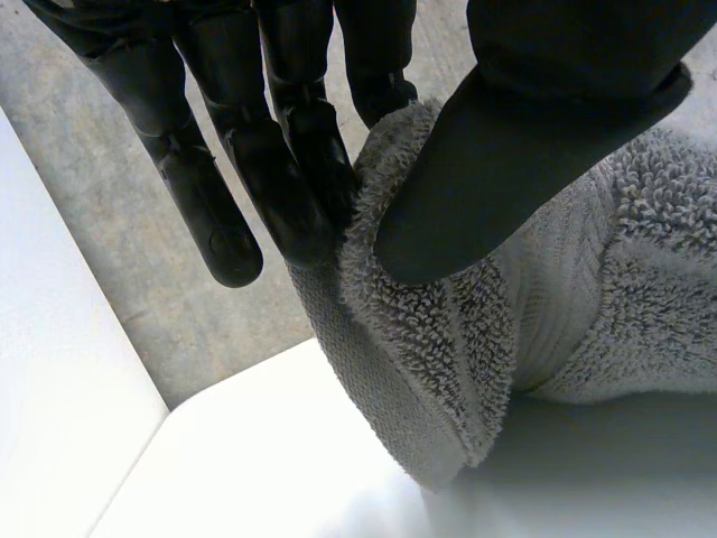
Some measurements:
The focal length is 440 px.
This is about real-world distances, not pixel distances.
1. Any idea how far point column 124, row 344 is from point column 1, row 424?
9.7 inches.
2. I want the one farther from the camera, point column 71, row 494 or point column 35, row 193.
Point column 35, row 193.
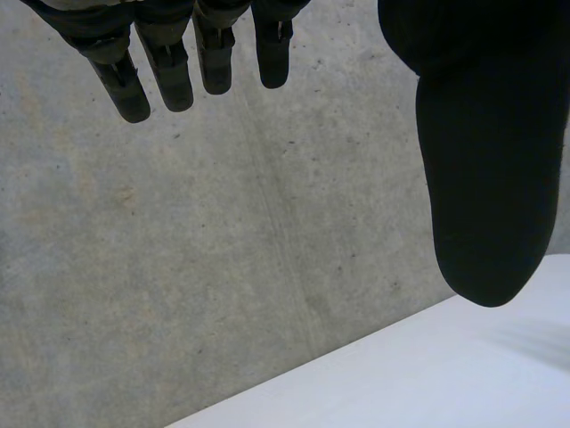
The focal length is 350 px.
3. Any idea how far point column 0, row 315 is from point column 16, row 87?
14.5 inches.
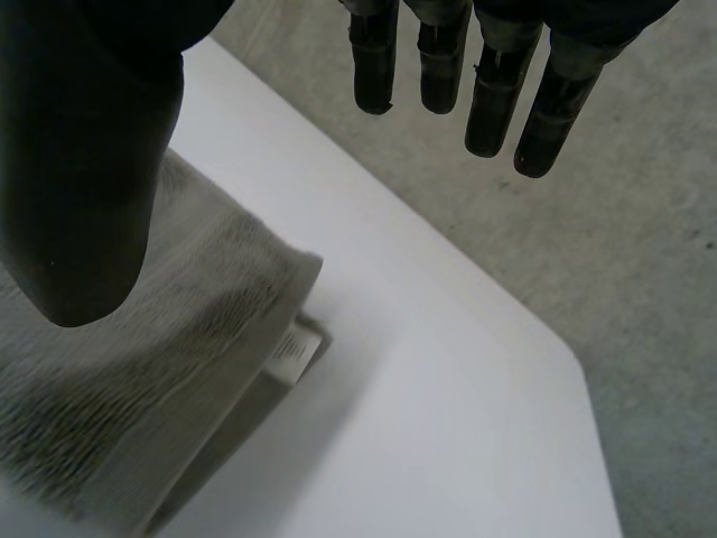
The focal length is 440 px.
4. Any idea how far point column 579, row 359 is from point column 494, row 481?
15.8 inches.
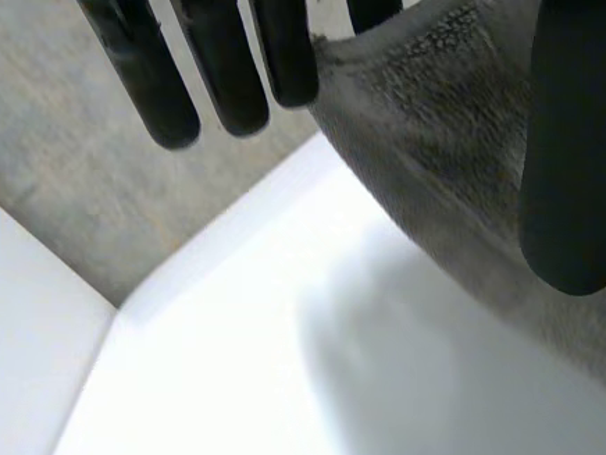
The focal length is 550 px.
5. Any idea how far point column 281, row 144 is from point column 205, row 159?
3.1 inches.
